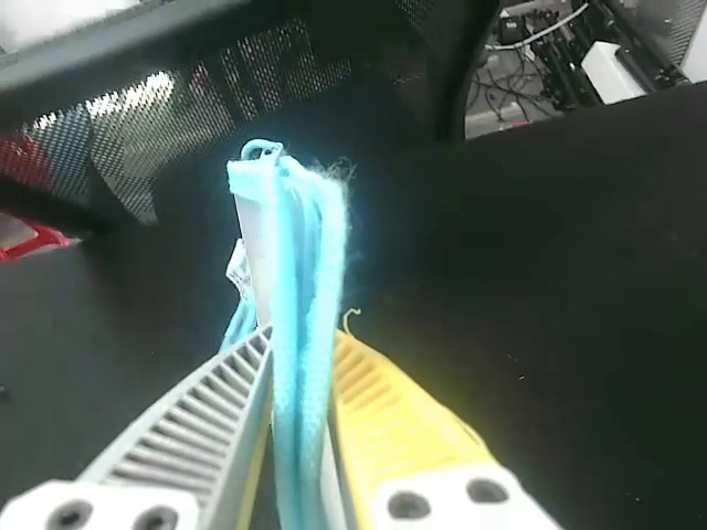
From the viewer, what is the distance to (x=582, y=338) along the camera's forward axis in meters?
0.32

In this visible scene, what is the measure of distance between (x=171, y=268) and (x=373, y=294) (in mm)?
195

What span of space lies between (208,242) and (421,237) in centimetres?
19.8

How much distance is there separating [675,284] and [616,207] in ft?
0.23

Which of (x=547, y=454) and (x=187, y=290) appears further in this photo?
(x=187, y=290)

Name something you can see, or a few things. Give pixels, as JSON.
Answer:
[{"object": "light blue pouch", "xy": [288, 254]}]

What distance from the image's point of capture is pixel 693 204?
35.8 centimetres

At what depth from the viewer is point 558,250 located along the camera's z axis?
1.197 ft

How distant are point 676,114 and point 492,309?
0.23 metres

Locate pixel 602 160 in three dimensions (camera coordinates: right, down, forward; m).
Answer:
(0.206, -0.077, 0.399)

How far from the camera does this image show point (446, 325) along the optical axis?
354 mm

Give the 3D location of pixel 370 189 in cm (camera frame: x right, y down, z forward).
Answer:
(2.6, -6.2, 44.8)

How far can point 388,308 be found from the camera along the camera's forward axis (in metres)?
0.37

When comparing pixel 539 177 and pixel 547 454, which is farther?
pixel 539 177

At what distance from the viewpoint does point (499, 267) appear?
0.37m

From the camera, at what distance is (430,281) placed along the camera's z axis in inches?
14.87

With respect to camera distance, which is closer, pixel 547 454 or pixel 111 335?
pixel 547 454

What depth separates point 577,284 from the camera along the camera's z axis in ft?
1.14
